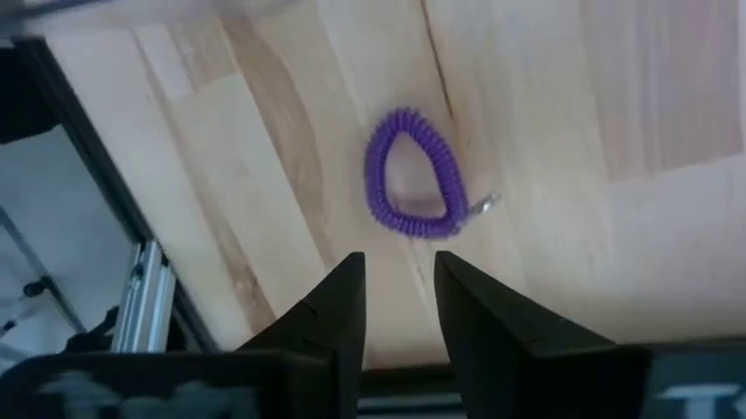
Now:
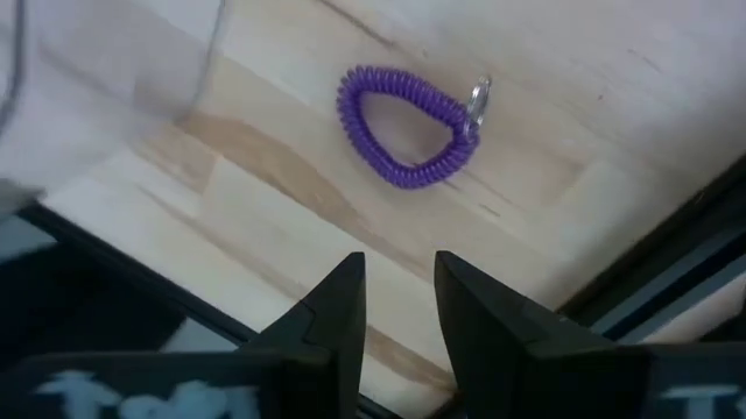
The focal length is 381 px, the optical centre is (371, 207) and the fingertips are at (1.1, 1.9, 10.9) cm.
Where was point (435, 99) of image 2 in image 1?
[451, 178]
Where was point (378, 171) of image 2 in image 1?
[368, 193]
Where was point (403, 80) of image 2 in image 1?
[439, 147]
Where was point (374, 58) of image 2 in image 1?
[434, 114]
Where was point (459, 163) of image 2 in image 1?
[432, 236]
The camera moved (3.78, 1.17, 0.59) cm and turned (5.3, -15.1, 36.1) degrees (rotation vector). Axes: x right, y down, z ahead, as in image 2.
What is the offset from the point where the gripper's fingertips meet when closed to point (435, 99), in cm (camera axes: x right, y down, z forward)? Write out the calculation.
Match in image 1: (451, 178)
Lens distortion: small
With the camera's turn undone = (451, 178) rotated by (-5.3, 15.1, -36.1) degrees = (531, 133)
Shift in x = 531 - 435 = 96 px
Pixels from centre = 531 - 371 = 160 px
Depth = (focal length * move right - pixels from centre * move ahead) / shift = (381 * 3.78 - 160 * 0.59) / 96 = (1440.18 - 94.4) / 96 = 1345.78 / 96 = 14.0 cm
Right of the camera = (x - centre x) * depth / focal length = (435 - 371) * 14.0 / 381 = 2.4 cm
Down from the camera = (y - centre y) * depth / focal length = (99 - 207) * 14.0 / 381 = -4.0 cm
Offset = (right, down, depth) - fingertips = (2.4, -4.0, 14.0) - (1.1, 1.9, 10.9) = (1.3, -5.9, 3.1) cm
Between the fingers? no
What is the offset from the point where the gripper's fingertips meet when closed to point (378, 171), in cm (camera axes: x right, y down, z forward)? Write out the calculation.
Match in image 1: (368, 193)
Lens distortion: small
With the camera's turn undone = (368, 193) rotated by (-5.3, 15.1, -36.1) degrees = (467, 199)
Shift in x = 467 - 378 = 89 px
Pixels from centre = 467 - 371 = 96 px
Depth = (focal length * move right - pixels from centre * move ahead) / shift = (381 * 3.78 - 96 * 0.59) / 89 = (1440.18 - 56.64) / 89 = 1383.54 / 89 = 15.5 cm
Right of the camera = (x - centre x) * depth / focal length = (378 - 371) * 15.5 / 381 = 0.3 cm
Down from the camera = (y - centre y) * depth / focal length = (171 - 207) * 15.5 / 381 = -1.5 cm
Offset = (right, down, depth) - fingertips = (0.3, -1.5, 15.5) - (1.1, 1.9, 10.9) = (-0.8, -3.4, 4.6) cm
Between the fingers? no
